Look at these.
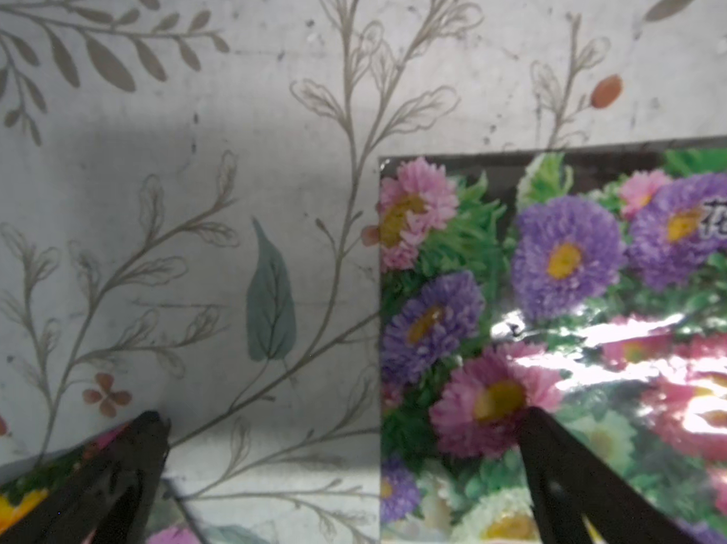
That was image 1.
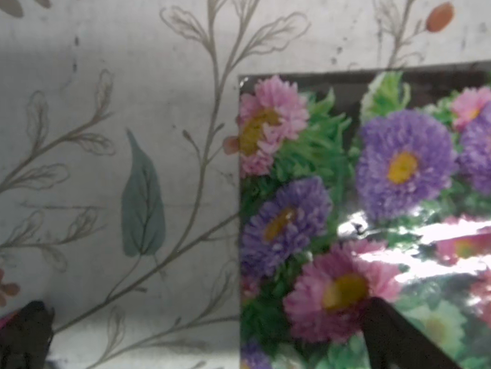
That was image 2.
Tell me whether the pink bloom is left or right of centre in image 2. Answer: right
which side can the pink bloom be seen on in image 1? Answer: right
